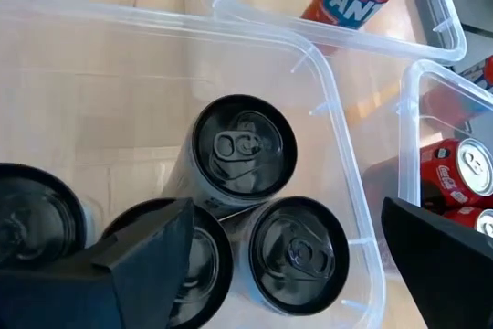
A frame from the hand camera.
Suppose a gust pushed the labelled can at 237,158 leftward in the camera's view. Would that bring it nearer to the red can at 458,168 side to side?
no
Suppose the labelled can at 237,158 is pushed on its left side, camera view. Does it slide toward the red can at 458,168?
yes
